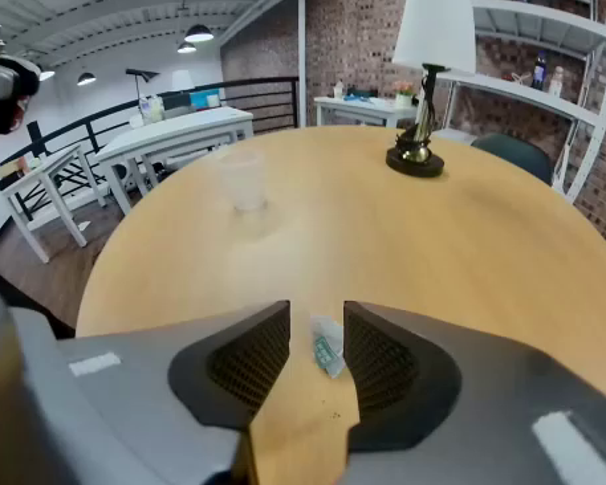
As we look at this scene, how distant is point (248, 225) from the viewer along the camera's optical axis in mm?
273

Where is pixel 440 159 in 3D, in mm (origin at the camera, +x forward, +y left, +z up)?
(348, -298, 170)

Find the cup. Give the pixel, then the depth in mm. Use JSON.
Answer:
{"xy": [245, 182], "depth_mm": 259}

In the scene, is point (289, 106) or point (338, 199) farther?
point (289, 106)

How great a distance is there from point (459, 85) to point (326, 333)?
2.018m

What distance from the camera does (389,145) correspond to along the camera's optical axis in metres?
0.493

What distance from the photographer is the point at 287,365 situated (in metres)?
0.150

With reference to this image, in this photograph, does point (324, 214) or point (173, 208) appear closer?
point (324, 214)

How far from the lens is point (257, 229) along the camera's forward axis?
267 mm

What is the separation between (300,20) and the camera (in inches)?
69.09

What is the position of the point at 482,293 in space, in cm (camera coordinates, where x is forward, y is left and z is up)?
(16.6, -18.4, -6.2)

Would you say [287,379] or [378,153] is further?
[378,153]

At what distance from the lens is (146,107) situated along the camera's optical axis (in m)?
1.025

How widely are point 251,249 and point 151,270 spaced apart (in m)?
0.128

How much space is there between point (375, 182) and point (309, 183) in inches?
4.90

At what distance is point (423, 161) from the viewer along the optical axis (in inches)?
13.34

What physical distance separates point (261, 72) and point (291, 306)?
492.7cm

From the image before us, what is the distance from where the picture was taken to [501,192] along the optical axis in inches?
11.46
